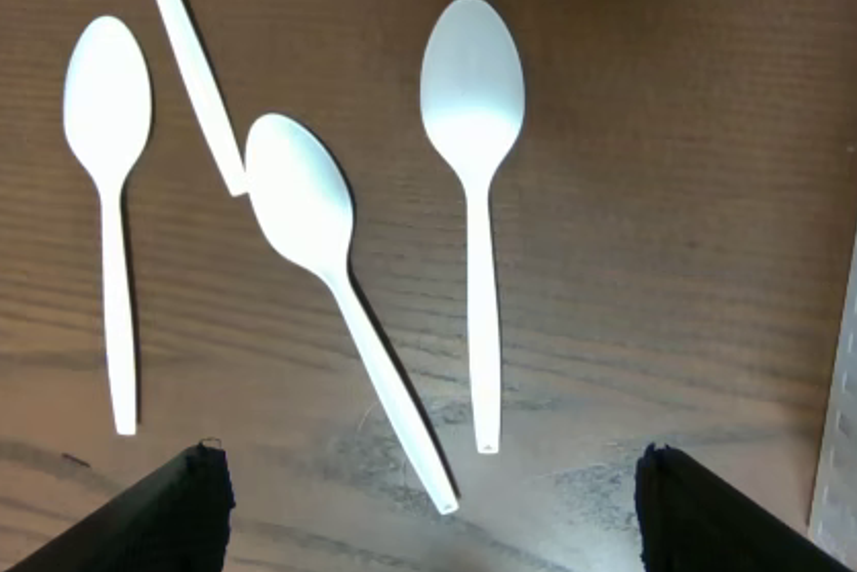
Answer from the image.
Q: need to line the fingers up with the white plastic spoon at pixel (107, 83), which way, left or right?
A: left
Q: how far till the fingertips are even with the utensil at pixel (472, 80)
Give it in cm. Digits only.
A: 17
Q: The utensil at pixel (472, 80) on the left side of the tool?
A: nope
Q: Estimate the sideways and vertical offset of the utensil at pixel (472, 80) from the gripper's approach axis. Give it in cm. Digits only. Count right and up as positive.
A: 2, 2
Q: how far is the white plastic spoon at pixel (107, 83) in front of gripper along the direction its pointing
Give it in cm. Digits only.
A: 19
